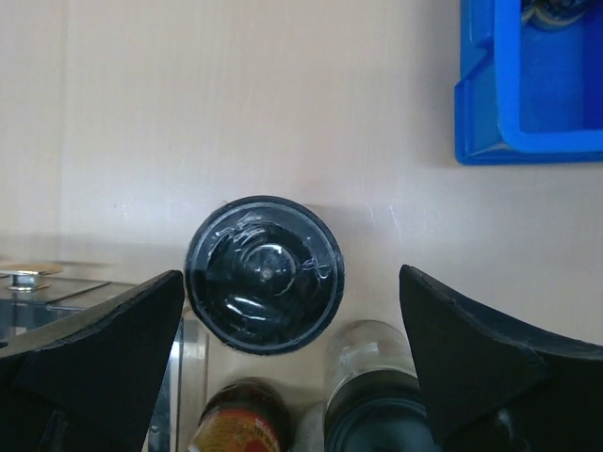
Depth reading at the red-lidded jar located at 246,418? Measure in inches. 9.0 in.
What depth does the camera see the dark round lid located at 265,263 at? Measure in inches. 5.6 in.
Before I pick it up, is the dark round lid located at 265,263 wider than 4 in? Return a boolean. False
